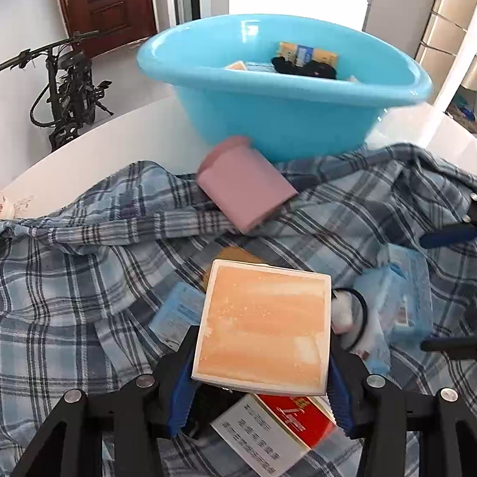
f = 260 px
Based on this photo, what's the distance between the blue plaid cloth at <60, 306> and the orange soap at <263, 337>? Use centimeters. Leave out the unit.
18.0
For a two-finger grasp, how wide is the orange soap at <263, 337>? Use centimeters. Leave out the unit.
4.8
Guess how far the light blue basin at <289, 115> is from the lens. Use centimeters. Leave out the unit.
16.9
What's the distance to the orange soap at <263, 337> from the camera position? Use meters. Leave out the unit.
0.091
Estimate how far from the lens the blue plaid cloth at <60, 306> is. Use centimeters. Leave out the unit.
16.3
